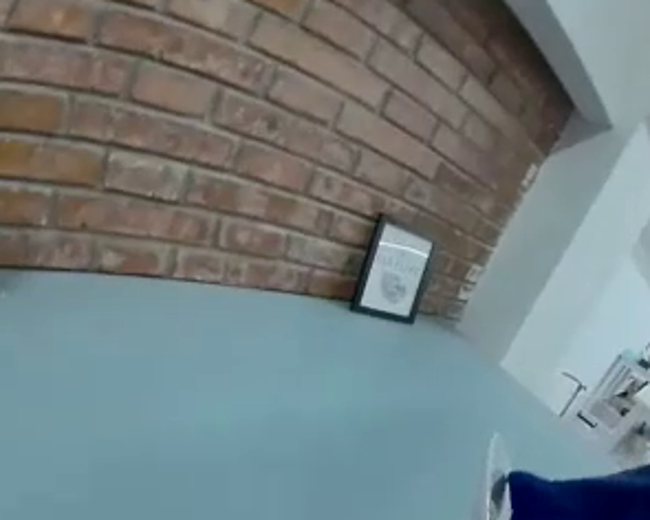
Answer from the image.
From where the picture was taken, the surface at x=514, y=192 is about 79.3 cm away.
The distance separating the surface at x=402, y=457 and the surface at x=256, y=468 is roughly 15.9 cm.
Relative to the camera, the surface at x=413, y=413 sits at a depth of 41.0 cm.
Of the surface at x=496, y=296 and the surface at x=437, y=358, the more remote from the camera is the surface at x=496, y=296.
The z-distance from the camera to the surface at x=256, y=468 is 27.4 cm.
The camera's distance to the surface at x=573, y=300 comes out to 77.1 cm.
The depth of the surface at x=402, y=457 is 32.2 cm.
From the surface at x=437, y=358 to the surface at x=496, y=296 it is 32.3 cm.
